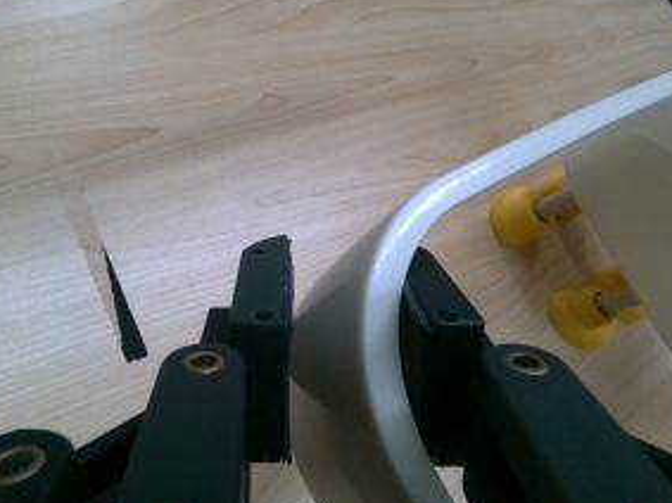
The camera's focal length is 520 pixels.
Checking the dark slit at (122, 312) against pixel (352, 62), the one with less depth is the dark slit at (122, 312).
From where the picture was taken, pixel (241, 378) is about 0.068 m away.
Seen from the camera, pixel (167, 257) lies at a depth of 0.238 m.
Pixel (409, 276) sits 0.091 m from the camera.
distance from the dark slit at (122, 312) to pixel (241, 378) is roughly 0.172 m
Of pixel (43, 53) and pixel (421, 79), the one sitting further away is pixel (421, 79).
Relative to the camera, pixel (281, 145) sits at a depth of 0.294 m.
